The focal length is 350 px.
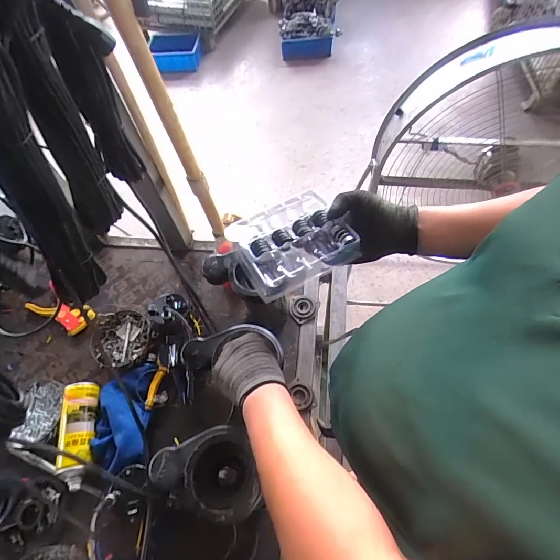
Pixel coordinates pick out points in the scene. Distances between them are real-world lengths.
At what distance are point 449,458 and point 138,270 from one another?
2.827 feet

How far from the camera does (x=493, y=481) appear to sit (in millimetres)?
211

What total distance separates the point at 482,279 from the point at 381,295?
4.758 feet

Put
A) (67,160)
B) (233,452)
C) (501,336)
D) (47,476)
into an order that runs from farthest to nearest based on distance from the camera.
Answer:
(47,476) → (233,452) → (67,160) → (501,336)

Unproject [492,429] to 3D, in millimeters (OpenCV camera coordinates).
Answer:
(138, 97, 231)

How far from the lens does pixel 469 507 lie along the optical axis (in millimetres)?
230

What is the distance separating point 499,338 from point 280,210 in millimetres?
387

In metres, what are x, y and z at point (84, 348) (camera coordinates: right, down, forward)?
(-0.451, 0.158, 0.816)

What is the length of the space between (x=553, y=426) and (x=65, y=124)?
544mm

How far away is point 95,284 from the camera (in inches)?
20.29

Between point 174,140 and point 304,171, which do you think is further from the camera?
point 304,171

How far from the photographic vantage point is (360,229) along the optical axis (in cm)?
52.8

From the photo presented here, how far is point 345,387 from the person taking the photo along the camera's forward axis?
453 millimetres

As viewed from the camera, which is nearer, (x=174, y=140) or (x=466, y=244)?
(x=466, y=244)

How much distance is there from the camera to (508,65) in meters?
0.872

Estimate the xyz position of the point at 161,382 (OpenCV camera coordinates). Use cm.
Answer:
(-25.3, 21.8, 75.4)

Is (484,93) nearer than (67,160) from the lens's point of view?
No

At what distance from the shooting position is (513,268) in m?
0.293

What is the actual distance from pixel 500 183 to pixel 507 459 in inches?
44.65

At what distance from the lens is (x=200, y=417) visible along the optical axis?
0.752m

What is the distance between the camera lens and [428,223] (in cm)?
51.3

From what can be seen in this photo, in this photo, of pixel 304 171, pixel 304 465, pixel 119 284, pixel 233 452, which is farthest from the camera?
pixel 304 171

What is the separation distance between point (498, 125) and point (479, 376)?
0.965 m
